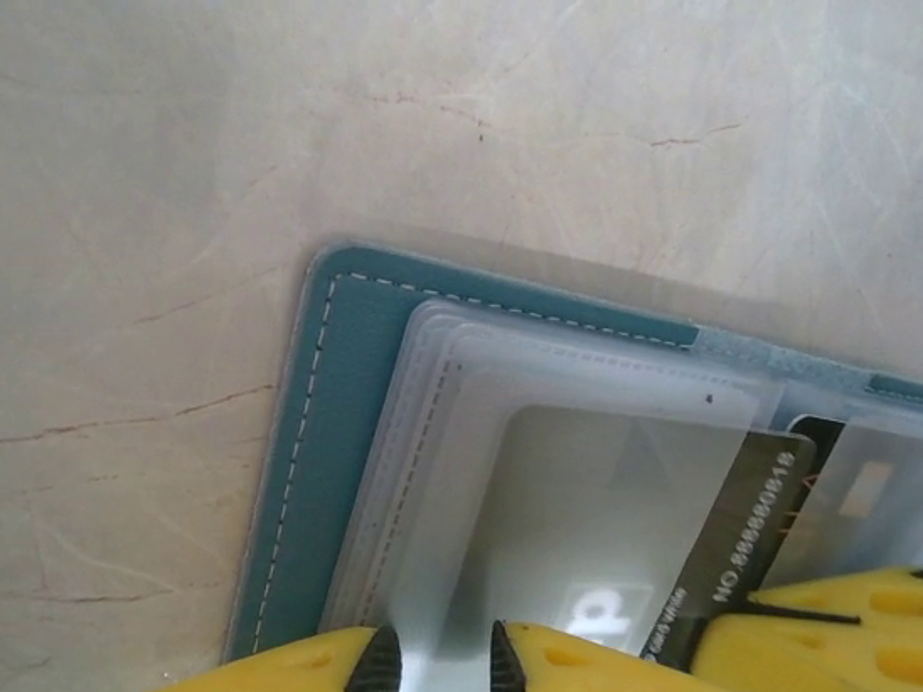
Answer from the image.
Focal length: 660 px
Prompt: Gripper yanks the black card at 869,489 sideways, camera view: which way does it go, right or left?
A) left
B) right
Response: A)

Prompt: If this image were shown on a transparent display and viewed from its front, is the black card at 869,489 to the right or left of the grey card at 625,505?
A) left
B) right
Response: B)

